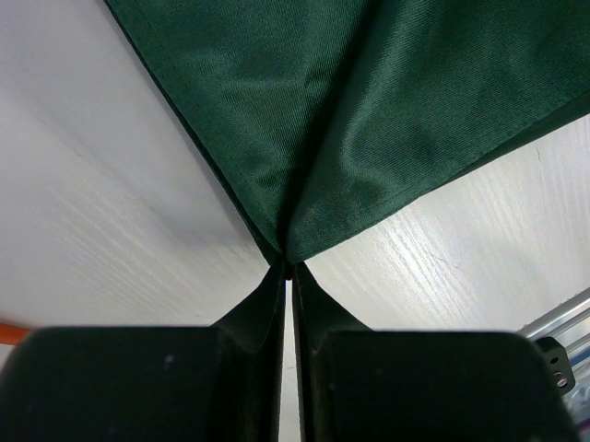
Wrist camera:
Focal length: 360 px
- nearer the camera? the surface at <485, 107> or the surface at <557, 168>
Answer in a sentence.
- Of the surface at <485, 107> and the surface at <557, 168>, the lower depth value goes to the surface at <485, 107>.
- I need the actual distance from the surface at <75, 182> to the surface at <557, 168>, not the on-screen one. Answer in centimetres. Answer in a sentence.
- Going straight from the surface at <75, 182> to the surface at <557, 168> covers 21.3 cm.
- Depth of the surface at <305, 145> minus depth of the surface at <194, 57> in centimetres? Answer in a sentence.
- The camera's distance to the surface at <305, 145> is greater than its distance to the surface at <194, 57> by 2.4 cm.
- distance the surface at <305, 145> and the surface at <485, 107>
Answer in centimetres. Answer in a sentence.
- The distance separating the surface at <305, 145> and the surface at <485, 107> is roughly 7.5 cm.
- Next, the distance between the surface at <39, 324> and the surface at <359, 284>. Answer in centimetres. Answer in a sentence.
- The real-world distance between the surface at <39, 324> and the surface at <359, 284> is approximately 14.4 cm.
- How far away from the viewer does the surface at <359, 284> sit in centimetres? Answer in a sentence.
- The surface at <359, 284> has a depth from the camera of 18.3 cm.
- Is the surface at <39, 324> located more distant from the camera compared to the surface at <75, 182>?
- yes
